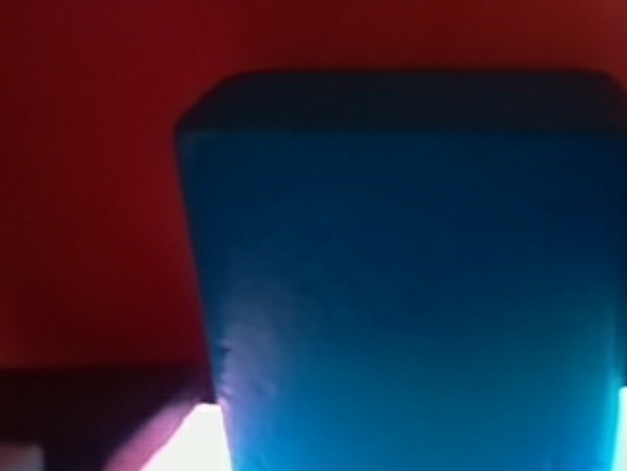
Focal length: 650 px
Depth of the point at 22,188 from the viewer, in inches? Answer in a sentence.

The distance from the camera to the point at 22,188 is 3.2 inches.

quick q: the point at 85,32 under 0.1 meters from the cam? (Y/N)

Y.

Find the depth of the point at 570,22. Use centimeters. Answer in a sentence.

The depth of the point at 570,22 is 6.2 centimeters.

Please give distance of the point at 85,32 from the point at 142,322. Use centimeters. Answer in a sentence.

Taking depth into account, the point at 85,32 and the point at 142,322 are 3.6 centimeters apart.

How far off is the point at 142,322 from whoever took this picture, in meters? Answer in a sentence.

In camera coordinates, the point at 142,322 has a depth of 0.086 meters.

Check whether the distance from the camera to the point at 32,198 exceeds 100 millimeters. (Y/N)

N.

